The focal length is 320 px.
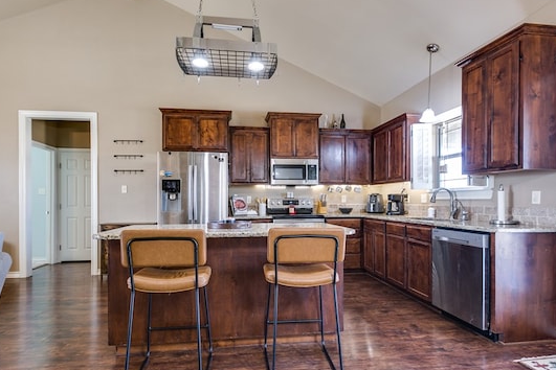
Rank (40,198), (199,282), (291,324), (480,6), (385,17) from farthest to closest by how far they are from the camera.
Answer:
(40,198)
(385,17)
(480,6)
(291,324)
(199,282)

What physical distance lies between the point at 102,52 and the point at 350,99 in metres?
4.05

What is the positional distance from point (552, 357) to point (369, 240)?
2479mm

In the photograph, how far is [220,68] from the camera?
2.49 metres

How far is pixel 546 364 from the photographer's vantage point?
216 centimetres

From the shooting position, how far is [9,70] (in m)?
4.69

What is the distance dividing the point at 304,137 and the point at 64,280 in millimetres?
4040

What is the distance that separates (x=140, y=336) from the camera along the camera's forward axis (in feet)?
7.42

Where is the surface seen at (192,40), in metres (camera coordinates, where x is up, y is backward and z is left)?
(0.94, -2.10, 0.56)

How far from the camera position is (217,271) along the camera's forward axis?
7.76 ft

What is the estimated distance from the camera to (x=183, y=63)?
7.70ft

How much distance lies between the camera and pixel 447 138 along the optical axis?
13.4 ft

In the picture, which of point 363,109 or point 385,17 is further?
point 363,109

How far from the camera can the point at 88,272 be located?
4.82 m

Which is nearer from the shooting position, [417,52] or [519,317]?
[519,317]

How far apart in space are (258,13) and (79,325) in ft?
14.1

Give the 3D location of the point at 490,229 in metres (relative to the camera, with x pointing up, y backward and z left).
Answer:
(-0.35, -2.52, -1.65)

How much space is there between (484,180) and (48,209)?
6.47 meters

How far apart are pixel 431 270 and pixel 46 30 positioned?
20.1 feet

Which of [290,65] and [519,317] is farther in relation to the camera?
[290,65]

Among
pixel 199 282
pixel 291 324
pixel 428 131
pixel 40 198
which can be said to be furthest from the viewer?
pixel 40 198

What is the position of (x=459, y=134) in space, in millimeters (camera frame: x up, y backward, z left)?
(594, -3871, -2135)

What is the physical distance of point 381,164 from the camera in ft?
16.6
